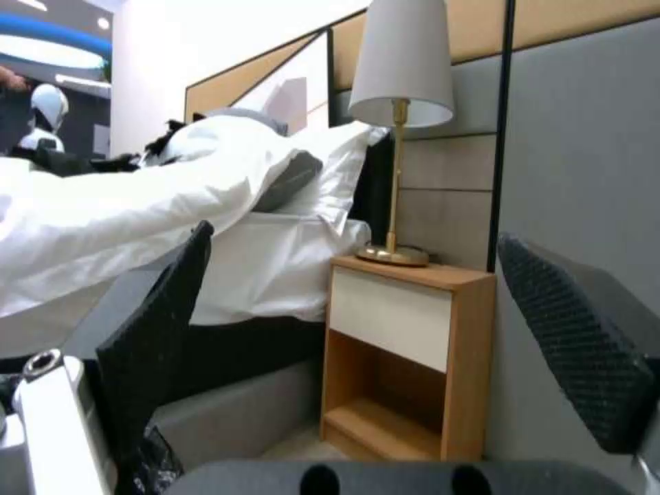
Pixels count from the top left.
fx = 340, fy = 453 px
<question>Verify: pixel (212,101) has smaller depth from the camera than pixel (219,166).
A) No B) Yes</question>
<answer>A) No</answer>
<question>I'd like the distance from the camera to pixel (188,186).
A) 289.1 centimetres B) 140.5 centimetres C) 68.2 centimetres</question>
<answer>C) 68.2 centimetres</answer>
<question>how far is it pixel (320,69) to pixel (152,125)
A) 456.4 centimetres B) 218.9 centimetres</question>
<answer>B) 218.9 centimetres</answer>
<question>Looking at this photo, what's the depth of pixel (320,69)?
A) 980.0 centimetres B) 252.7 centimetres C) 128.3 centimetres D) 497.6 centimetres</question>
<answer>C) 128.3 centimetres</answer>
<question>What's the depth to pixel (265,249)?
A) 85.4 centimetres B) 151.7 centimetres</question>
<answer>A) 85.4 centimetres</answer>
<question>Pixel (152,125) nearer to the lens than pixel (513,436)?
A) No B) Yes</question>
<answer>A) No</answer>
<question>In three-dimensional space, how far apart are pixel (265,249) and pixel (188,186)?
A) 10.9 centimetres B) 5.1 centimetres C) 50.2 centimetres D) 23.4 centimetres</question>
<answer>D) 23.4 centimetres</answer>
